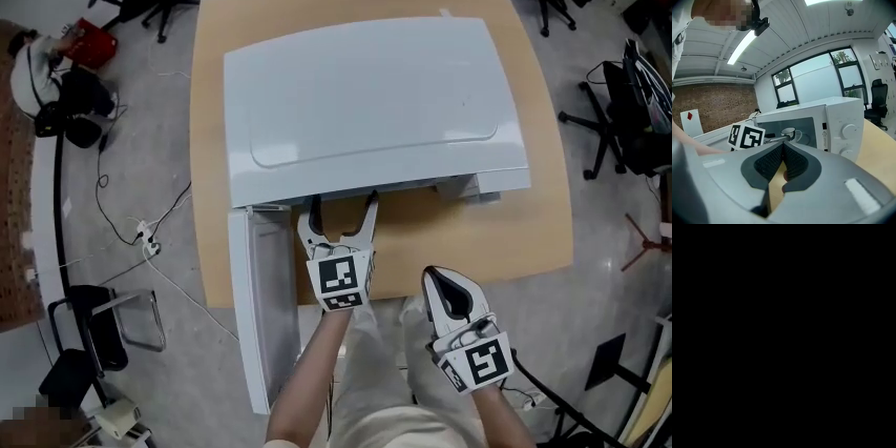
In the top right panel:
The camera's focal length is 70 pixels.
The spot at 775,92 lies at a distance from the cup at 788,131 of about 9 feet.
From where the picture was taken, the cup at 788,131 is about 1 foot away.
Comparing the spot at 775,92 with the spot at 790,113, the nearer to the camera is the spot at 790,113.
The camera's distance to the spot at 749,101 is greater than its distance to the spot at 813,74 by 3 feet.
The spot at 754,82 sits 10 feet from the camera.
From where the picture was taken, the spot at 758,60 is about 7 feet away.
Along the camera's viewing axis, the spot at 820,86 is 7 feet out.
